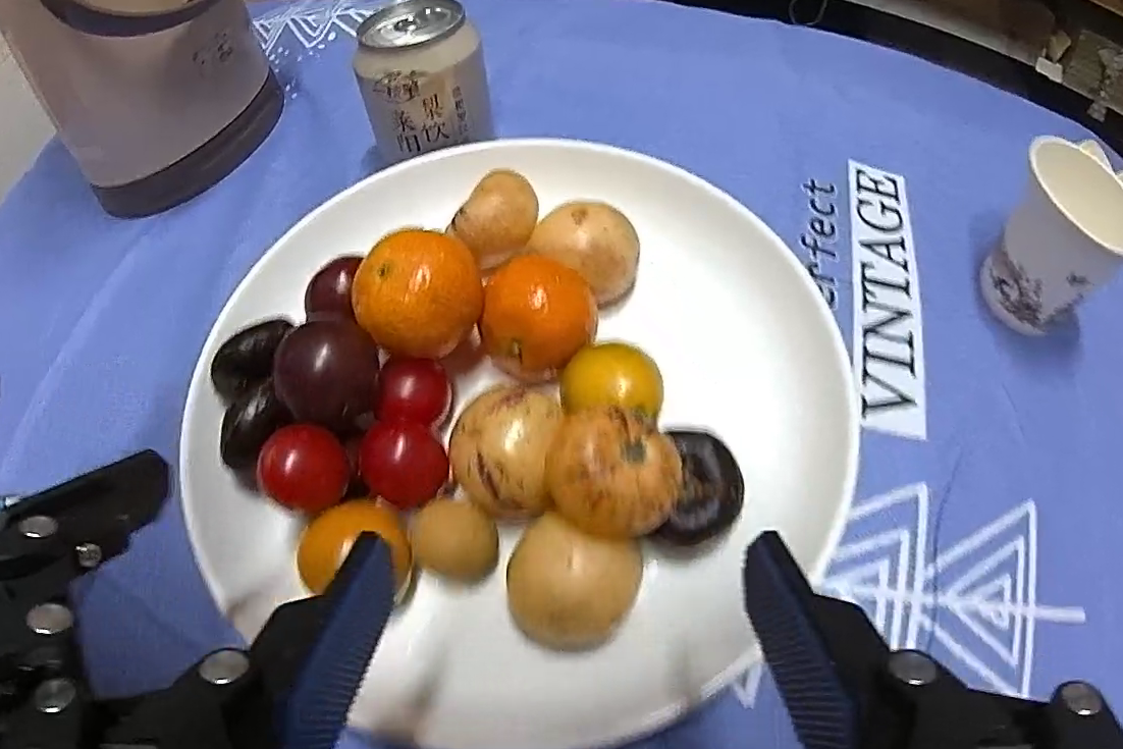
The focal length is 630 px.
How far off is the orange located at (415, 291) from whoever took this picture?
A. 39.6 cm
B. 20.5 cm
B. 20.5 cm
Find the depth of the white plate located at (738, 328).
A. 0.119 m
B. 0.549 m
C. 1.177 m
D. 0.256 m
D. 0.256 m
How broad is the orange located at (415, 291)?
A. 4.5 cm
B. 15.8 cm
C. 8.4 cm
A. 4.5 cm
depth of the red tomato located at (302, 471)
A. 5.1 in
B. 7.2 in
B. 7.2 in
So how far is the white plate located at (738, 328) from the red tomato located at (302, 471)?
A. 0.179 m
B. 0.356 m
A. 0.179 m
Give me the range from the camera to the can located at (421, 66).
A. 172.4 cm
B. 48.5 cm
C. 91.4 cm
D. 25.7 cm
D. 25.7 cm
